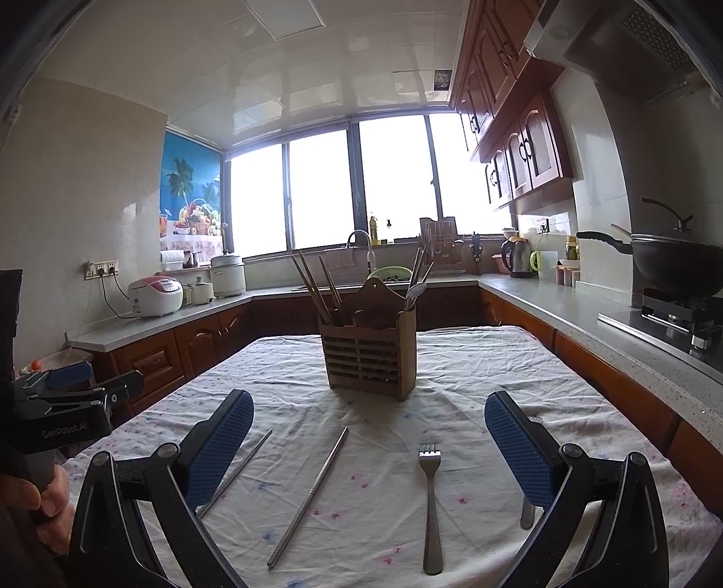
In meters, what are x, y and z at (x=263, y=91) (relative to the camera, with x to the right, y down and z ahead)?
(-0.762, -1.606, 1.463)

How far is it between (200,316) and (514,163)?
6.338 ft

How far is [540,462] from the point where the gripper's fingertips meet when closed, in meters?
0.08

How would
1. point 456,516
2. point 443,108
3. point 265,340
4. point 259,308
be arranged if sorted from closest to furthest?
point 456,516 < point 265,340 < point 259,308 < point 443,108

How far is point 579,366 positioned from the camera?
467mm

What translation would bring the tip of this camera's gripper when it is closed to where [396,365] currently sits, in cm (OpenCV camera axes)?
(4.4, 4.7, 28.7)

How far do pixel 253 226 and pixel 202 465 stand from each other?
9.145 feet

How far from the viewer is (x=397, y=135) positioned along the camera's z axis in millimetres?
2121

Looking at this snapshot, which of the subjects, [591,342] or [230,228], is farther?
[230,228]

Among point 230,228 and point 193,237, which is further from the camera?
point 230,228

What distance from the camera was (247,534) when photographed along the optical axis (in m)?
0.17

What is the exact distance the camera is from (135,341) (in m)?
0.84

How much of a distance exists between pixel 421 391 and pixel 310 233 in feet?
7.33

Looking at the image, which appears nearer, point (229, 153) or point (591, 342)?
point (591, 342)

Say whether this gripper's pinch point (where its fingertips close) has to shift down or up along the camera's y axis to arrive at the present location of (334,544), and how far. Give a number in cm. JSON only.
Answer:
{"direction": "down", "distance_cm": 15.9}

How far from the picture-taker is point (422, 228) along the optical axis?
77.25 inches

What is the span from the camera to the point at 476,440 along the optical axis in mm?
295

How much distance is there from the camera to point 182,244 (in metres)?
1.88

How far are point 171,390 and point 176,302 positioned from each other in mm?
501

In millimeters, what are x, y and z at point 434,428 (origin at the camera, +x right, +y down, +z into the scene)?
(88, 154, 337)

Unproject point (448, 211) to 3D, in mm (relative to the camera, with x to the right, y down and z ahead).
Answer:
(681, -831, 2177)

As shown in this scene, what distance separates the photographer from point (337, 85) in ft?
5.13

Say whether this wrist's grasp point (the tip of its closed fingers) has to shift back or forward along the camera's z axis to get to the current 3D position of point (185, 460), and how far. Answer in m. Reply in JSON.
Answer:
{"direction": "back", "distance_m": 0.070}

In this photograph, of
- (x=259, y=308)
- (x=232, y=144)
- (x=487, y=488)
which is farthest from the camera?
(x=232, y=144)

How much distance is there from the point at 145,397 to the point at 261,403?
890 mm

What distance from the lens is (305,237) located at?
2.44m

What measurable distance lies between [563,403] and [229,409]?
1.372 ft
